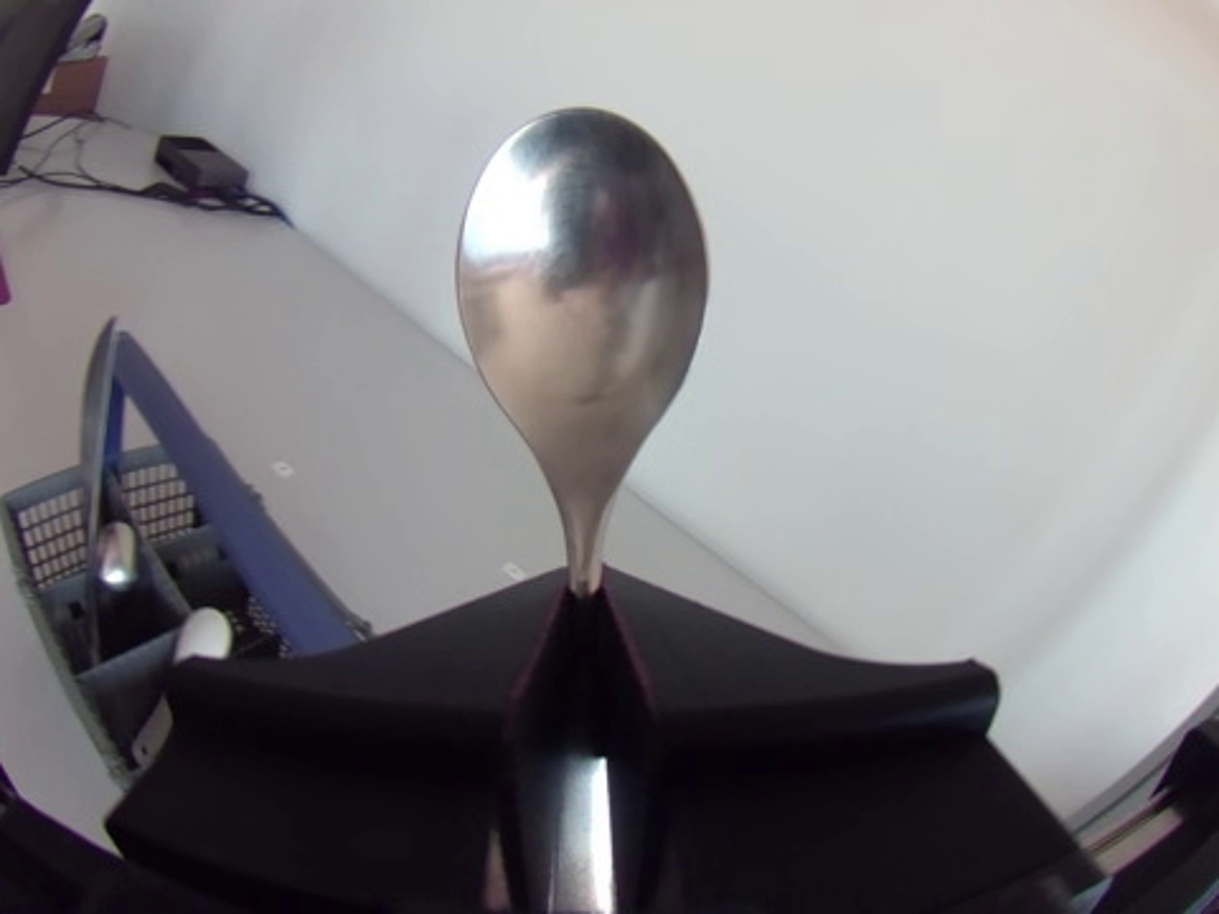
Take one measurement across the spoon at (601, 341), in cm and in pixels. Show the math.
Real size ≈ 3.7 cm
Edges: (488, 387), (705, 300)
Apparent size = sqrt((705 - 488)^2 + (387 - 300)^2) = 234 px
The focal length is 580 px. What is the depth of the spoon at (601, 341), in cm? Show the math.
Distance from the camera = focal length * real size / apparent size = 580 * 3.7 / 234 = 9.2 cm
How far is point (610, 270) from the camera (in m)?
0.085
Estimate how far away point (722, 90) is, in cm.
60.0
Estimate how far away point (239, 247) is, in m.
0.752
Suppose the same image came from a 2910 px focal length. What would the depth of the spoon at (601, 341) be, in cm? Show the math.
Distance from the camera = focal length * real size / apparent size = 2910 * 3.7 / 234 = 46.0 cm
